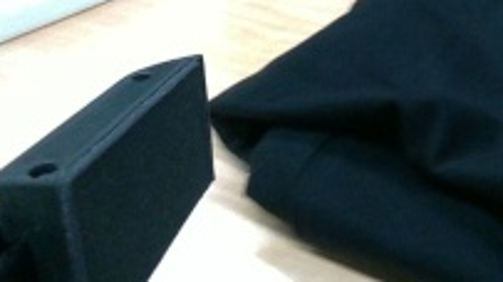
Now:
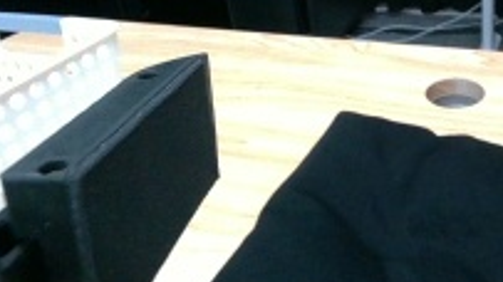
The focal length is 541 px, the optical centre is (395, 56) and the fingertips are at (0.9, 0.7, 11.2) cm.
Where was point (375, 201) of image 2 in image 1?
[467, 2]
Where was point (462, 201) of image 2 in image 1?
out of view
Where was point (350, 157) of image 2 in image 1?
out of view
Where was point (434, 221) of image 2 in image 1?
out of view
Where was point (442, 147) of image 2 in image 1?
out of view
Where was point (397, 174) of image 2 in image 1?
out of view
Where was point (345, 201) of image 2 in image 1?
[437, 0]
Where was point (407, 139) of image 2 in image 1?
out of view
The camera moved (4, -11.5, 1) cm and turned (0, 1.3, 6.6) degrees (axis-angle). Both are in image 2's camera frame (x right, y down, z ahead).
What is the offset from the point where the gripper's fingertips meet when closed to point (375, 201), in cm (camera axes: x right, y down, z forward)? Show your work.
In image 1: (467, 2)
Lens distortion: small
With the camera's turn undone = (467, 2) rotated by (0, -1.3, -6.6) degrees = (448, -5)
Shift in y = -5 − 201 = -206 px
Pixels from centre = -5 − 56 = -61 px
Depth = (focal length × move down − pixels from centre × move ahead) ÷ shift = (541 × (-11.5) − (-61) × 1) ÷ (-206) = (-6221.5 − (-61)) ÷ (-206) = -6160.5 ÷ (-206) = 29.9 cm
Right of the camera = (x − centre x) × depth ÷ focal length = (375 − 395) × 29.9 ÷ 541 = -1.1 cm
Down from the camera = (y − centre y) × depth ÷ focal length = (201 − 56) × 29.9 ÷ 541 = 8.0 cm
Offset = (right, down, depth) − fingertips = (-1.1, 8.0, 29.9) − (0.9, 0.7, 11.2) = (-2.0, 7.3, 18.7) cm
Between the fingers? no
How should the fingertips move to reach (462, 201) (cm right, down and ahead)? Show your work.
In image 1: out of view, so can't triangulate
Depth ≈ 29.1 cm
Right of the camera = (x − centre x) × depth ÷ focal length = (462 − 395) × 29.1 ÷ 541 = 3.6 cm
Down from the camera = (y − centre y) × depth ÷ focal length = (201 − 56) × 29.1 ÷ 541 = 7.8 cm
Offset = (right, down, depth) − fingertips = (3.6, 7.8, 29.1) − (0.9, 0.7, 11.2) = (2.7, 7.1, 17.9) cm
Between the fingers? no
